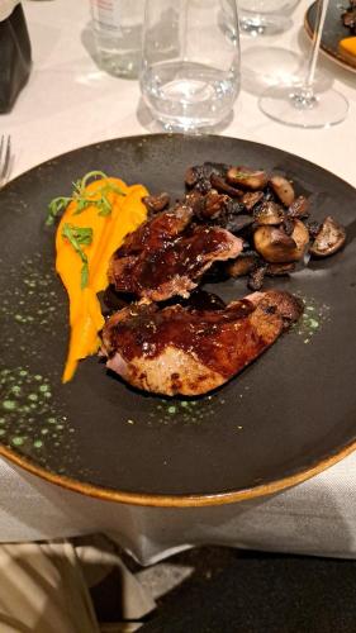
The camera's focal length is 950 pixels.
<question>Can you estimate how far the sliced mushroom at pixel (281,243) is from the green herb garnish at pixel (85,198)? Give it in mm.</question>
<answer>147</answer>
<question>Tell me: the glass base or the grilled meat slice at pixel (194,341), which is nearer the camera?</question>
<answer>grilled meat slice</answer>
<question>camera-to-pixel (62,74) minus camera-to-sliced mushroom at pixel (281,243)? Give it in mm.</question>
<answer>256</answer>
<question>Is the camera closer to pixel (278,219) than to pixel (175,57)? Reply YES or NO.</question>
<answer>YES.</answer>
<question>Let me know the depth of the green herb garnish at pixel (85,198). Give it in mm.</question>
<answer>675</answer>
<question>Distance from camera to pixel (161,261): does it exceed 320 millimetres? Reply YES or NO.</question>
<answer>YES.</answer>
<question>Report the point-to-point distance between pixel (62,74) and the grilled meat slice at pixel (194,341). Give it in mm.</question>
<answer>412</answer>
